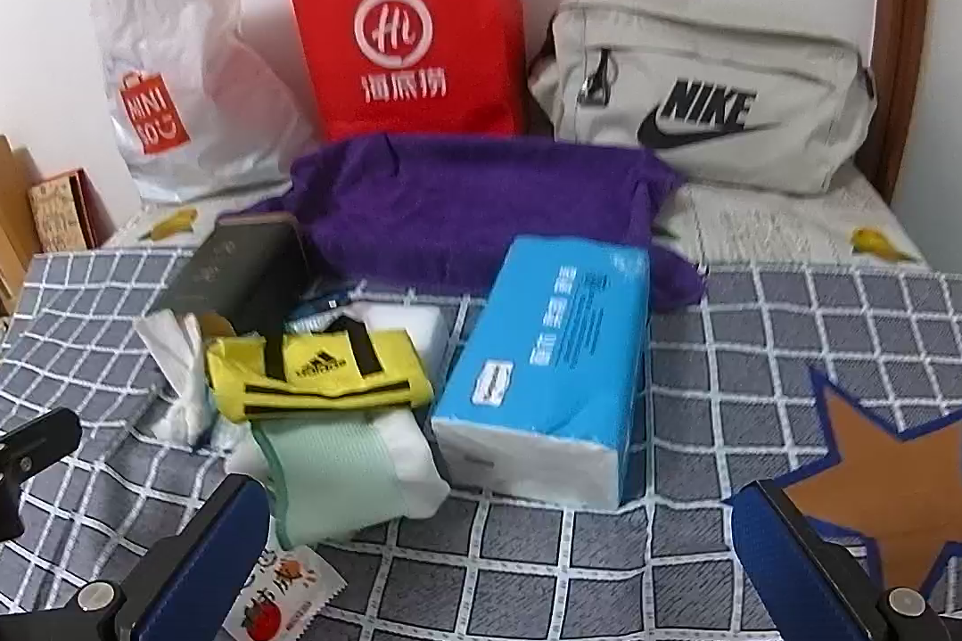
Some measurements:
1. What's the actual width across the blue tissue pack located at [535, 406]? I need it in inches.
About 3.5 in.
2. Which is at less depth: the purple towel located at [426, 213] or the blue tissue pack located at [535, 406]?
The blue tissue pack.
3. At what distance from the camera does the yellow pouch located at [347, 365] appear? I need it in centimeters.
About 26.7 cm.
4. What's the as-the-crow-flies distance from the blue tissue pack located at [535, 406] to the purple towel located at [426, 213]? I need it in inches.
About 11.6 in.
